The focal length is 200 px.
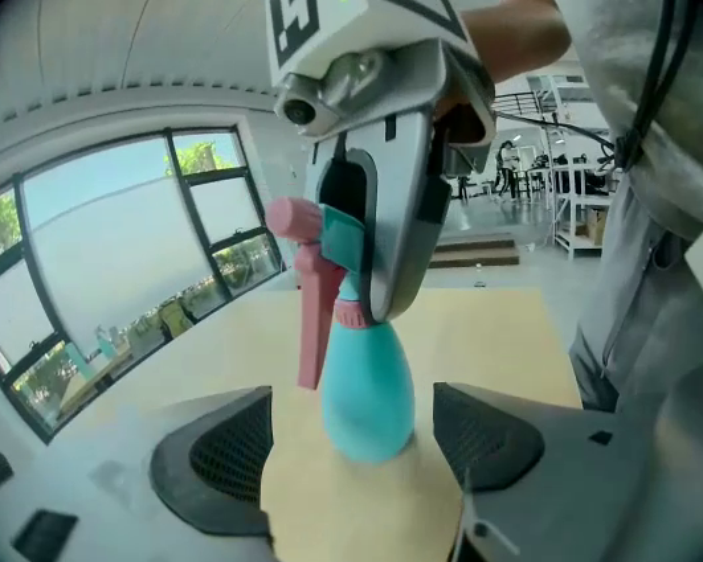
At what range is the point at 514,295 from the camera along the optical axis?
0.311 metres

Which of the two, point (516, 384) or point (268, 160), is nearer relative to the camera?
point (516, 384)

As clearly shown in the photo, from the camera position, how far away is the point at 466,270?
213.5cm

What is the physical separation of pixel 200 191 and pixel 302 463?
2769 millimetres

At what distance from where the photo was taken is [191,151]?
5.924 ft

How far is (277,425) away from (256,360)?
0.178 meters

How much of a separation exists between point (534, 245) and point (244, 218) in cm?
386.4

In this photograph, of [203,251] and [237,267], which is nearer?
[203,251]

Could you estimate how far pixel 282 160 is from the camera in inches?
83.15

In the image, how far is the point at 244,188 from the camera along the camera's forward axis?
2413mm

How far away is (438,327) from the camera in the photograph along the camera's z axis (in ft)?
0.997

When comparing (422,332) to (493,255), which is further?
(493,255)

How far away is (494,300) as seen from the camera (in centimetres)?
31.7

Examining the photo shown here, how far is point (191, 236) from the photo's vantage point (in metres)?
1.892

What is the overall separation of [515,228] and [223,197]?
3858 millimetres

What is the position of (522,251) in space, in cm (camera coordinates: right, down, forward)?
(216.2, -39.5, 207.0)

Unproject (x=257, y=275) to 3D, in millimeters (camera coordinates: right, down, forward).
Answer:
(-1303, -81, 2635)

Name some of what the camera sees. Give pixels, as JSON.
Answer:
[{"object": "teal spray bottle", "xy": [366, 396]}]
